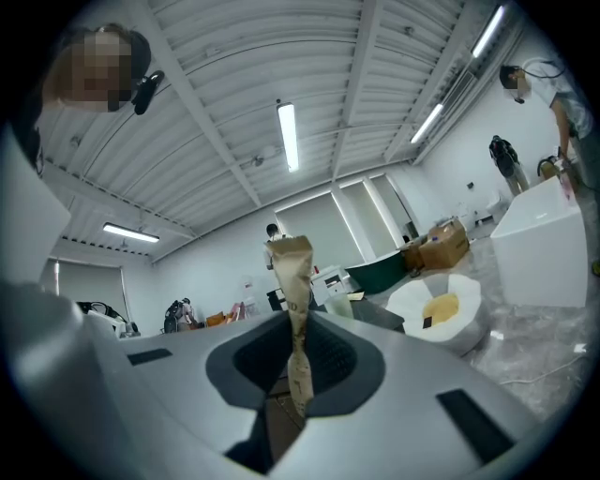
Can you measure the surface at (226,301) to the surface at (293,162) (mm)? I'd say 3086 mm.
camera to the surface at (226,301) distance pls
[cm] About 277.8 cm.
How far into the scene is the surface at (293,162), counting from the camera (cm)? I'd say 202.1 cm.
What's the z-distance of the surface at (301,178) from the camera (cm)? Roughly 306.2 cm from the viewpoint.
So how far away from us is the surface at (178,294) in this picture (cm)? It's roughly 277.0 cm from the lens.
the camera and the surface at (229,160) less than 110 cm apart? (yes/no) No.
